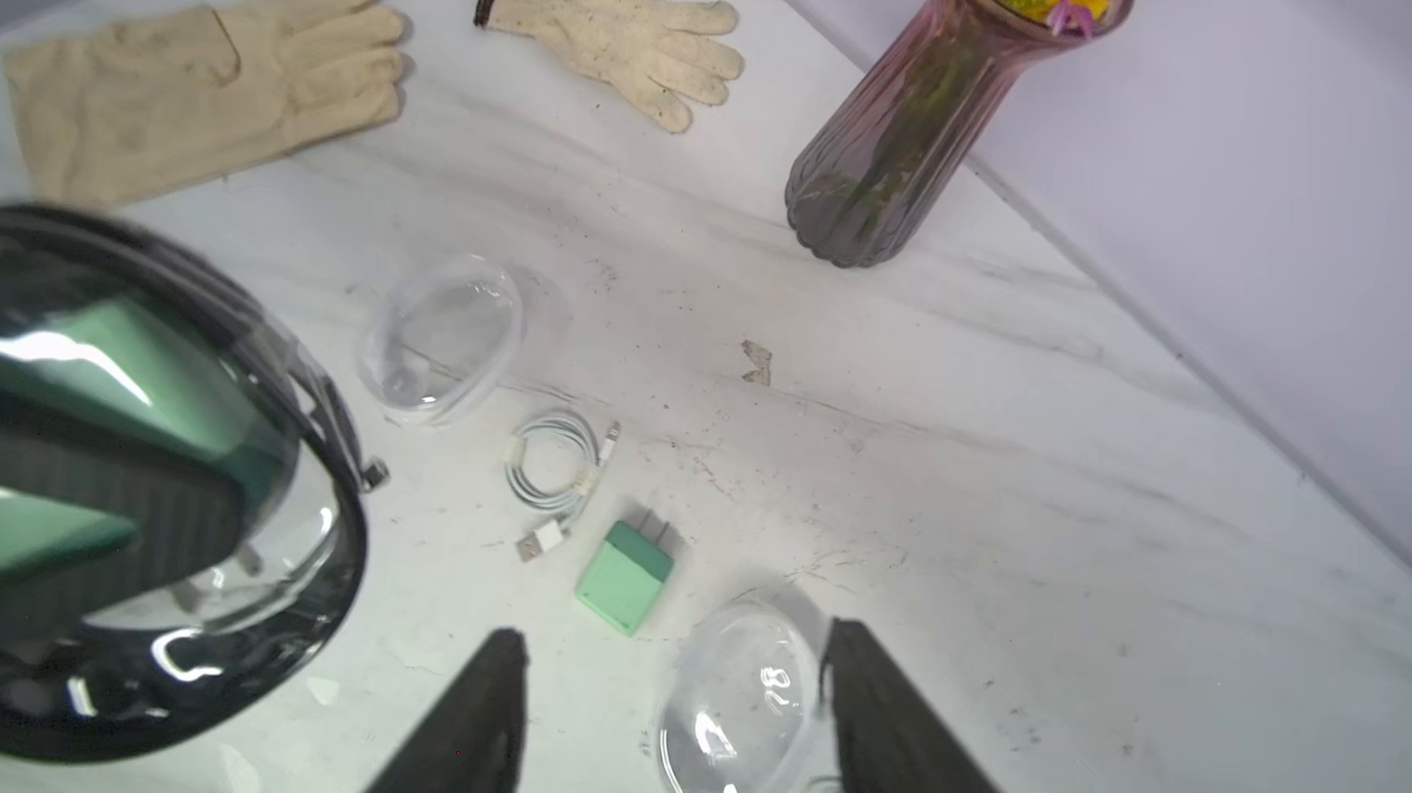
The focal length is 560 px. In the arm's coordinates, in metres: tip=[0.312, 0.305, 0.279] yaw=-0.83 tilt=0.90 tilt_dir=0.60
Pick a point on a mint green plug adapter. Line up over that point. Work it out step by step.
Mint green plug adapter: at (618, 591)
Going straight down, the gripper lands at: (595, 623)
Gap right in the picture ≈ 0.011 m
Gap up in the picture ≈ 0.016 m
Picture right, in the arm's axes = (cos(yaw), sin(yaw)) = (cos(-0.83), sin(-0.83)) = (0.675, -0.738)
Picture up, in the arm's axes = (-sin(yaw), cos(yaw)) = (0.738, 0.675)
Move = gap right × picture right + gap up × picture up = 0.011 × (0.675, -0.738) + 0.016 × (0.738, 0.675) = (0.019, 0.003) m
Target = tip + move = (0.312, 0.305) + (0.019, 0.003) = (0.331, 0.308) m
Length of the move = √(0.019² + 0.003²) = 0.019 m
Lined up to begin with (within 0.02 m)? 0.019 < 0.02, so yes
